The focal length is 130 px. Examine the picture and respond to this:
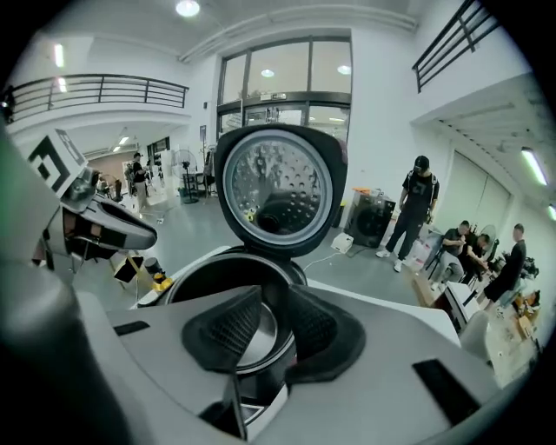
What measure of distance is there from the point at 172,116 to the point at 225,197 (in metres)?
4.487

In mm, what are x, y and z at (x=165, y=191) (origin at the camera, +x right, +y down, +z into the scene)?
(-3881, -986, 3774)

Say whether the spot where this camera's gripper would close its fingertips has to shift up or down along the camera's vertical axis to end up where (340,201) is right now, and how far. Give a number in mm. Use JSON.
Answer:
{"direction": "up", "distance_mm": 83}

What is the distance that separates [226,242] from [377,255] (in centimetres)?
235.1

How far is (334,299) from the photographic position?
0.073 metres

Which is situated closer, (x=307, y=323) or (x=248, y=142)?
(x=307, y=323)

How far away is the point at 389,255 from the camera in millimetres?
1687

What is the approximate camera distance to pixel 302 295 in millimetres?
87

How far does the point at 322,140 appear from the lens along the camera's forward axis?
0.551 feet

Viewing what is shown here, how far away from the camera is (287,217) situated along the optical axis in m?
0.270

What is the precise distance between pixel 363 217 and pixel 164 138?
22.527 ft

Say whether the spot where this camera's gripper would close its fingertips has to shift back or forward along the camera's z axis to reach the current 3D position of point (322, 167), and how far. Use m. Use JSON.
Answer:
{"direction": "forward", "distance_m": 0.084}

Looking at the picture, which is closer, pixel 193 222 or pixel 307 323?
pixel 307 323

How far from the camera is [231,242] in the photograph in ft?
6.149

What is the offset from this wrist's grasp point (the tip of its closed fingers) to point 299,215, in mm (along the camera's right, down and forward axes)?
(54, -62, 150)

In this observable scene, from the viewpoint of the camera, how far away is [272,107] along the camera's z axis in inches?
98.59

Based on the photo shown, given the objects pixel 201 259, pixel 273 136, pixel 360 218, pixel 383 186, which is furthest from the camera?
pixel 383 186

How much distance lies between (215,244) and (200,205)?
5.951ft

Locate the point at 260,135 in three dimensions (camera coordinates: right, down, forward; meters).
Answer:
(-0.026, -0.145, 0.201)

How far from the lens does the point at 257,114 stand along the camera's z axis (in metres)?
2.680

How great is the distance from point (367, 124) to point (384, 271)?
2553 millimetres

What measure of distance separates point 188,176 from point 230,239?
2.532m

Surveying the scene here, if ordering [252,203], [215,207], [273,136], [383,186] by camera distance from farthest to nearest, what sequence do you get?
[215,207], [383,186], [252,203], [273,136]

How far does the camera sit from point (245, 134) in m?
0.206

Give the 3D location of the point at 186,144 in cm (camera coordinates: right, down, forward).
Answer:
(-286.8, -240.8, 339.6)

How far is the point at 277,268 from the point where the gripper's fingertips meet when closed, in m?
0.175

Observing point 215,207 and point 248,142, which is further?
point 215,207
